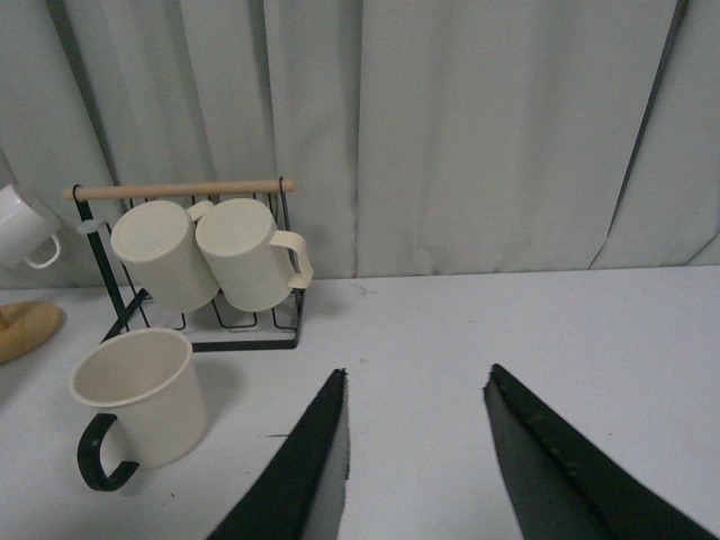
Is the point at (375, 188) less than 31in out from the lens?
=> yes
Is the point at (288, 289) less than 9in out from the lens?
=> no
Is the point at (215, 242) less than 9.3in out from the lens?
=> no
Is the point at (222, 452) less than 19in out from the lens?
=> yes
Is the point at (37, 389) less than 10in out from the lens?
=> no
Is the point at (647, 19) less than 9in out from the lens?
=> no
